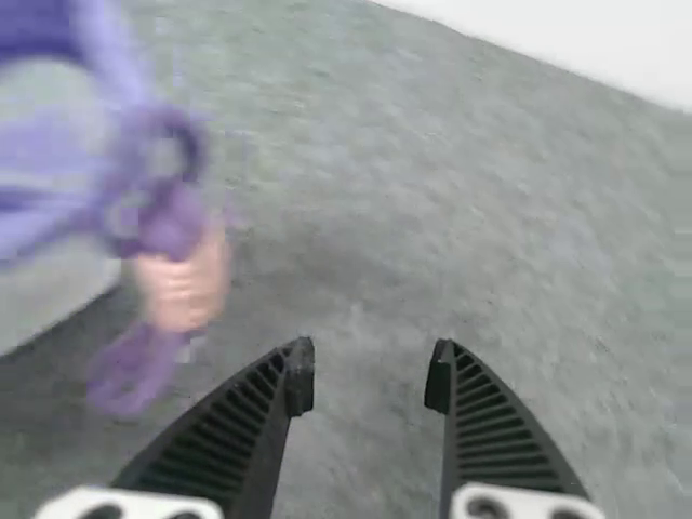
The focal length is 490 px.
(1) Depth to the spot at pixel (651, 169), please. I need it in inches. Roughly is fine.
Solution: The camera is 16 inches from the spot at pixel (651, 169).
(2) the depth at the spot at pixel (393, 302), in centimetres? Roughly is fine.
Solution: Estimated at 30 centimetres.
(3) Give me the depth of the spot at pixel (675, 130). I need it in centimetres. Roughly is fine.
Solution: Close to 44 centimetres.
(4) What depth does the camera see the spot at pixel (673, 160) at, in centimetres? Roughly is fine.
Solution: Depth: 43 centimetres.
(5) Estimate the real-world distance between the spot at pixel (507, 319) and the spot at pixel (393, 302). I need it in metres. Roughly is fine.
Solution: About 0.08 metres apart.
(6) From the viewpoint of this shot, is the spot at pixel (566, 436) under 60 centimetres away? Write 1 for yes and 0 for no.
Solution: 1
